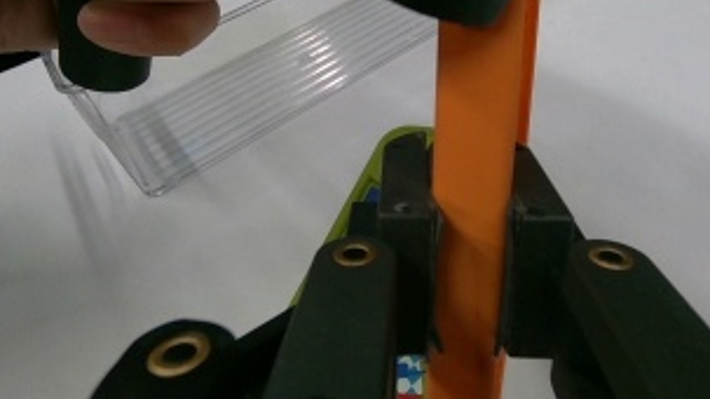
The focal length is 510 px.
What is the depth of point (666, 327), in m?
0.055
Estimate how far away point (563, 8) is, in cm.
34.0
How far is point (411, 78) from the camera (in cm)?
31.2
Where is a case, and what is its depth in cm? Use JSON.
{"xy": [481, 207], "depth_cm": 7.6}
